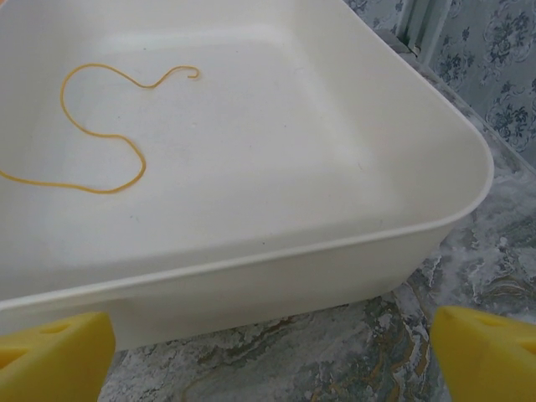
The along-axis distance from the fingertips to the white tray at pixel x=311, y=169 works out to 154 mm.
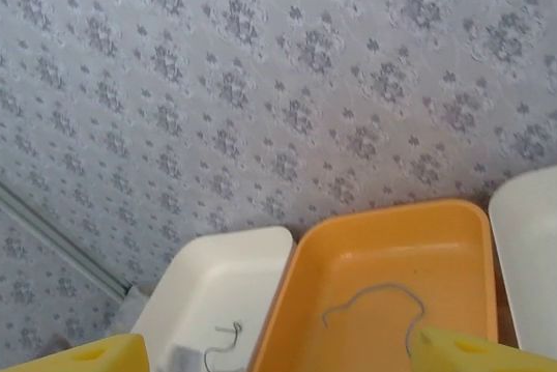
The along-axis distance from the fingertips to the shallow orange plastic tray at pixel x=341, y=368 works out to 275 mm.
